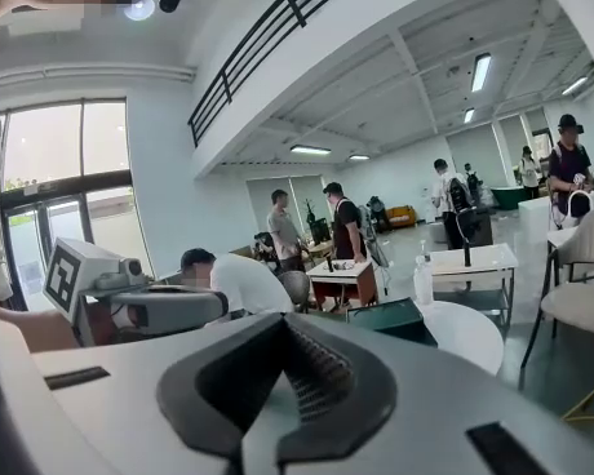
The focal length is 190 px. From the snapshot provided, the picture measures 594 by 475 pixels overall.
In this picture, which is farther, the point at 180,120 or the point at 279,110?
the point at 180,120

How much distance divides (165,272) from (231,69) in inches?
145.38

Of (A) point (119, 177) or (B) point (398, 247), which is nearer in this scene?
(A) point (119, 177)

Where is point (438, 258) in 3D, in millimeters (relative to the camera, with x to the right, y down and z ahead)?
(1159, 194, 1416)

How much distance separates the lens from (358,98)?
2543 millimetres

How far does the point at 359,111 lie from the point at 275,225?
8.406ft

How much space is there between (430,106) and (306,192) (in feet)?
13.066

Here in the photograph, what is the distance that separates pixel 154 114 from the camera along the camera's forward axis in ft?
9.804

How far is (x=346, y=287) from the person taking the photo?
6.863 ft

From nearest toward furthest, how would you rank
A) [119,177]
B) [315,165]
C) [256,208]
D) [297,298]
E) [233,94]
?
[297,298], [233,94], [119,177], [256,208], [315,165]

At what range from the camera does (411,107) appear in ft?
9.974

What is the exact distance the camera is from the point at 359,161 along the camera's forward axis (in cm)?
586.9

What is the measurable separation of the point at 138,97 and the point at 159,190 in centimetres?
214.7

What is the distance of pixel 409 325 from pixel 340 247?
174.5cm

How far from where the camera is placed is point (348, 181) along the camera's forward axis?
242.10 inches

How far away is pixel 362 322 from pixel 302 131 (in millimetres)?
3266

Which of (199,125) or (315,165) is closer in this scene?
(199,125)

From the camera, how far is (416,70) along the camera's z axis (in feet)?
5.325

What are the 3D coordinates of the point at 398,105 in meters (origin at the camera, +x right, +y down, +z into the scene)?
(1.894, -2.381, 2.880)

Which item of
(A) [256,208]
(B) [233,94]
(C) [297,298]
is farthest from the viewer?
(A) [256,208]

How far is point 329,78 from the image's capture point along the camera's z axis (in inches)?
75.98

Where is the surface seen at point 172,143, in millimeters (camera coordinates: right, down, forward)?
(-2582, -1899, 3311)

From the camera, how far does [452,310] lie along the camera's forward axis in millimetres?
604
